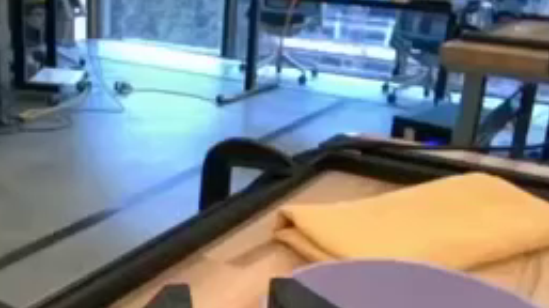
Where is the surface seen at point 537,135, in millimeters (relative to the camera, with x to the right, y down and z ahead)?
(1146, -74, 3303)

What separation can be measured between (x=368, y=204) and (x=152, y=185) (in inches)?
96.85

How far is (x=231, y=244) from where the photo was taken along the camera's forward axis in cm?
59.5

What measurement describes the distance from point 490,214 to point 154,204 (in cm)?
228.3

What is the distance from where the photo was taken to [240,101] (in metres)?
4.59

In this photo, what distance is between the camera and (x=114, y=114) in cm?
413.1

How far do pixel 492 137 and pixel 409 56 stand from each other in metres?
1.63

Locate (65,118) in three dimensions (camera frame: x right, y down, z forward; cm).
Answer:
(-123.3, -20.9, 395.6)

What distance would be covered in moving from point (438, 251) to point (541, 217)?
13.0 centimetres

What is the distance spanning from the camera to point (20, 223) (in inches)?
98.32

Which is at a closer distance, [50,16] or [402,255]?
[402,255]

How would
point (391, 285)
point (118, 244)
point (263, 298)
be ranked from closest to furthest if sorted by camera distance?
point (391, 285) → point (263, 298) → point (118, 244)

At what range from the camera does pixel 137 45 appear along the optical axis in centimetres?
552.0

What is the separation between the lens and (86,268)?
87.10 inches

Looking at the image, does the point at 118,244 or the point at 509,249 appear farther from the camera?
the point at 118,244

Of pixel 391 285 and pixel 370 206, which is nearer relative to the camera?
pixel 391 285

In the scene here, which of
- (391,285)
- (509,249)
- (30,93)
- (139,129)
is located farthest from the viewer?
(30,93)

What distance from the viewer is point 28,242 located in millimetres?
2342

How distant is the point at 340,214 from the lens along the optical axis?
0.61 metres

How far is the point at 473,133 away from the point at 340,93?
2.75 metres

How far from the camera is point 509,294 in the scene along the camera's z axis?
15.18 inches

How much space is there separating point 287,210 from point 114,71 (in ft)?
15.67

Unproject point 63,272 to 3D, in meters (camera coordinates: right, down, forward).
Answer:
(-0.687, 0.385, 2.161)
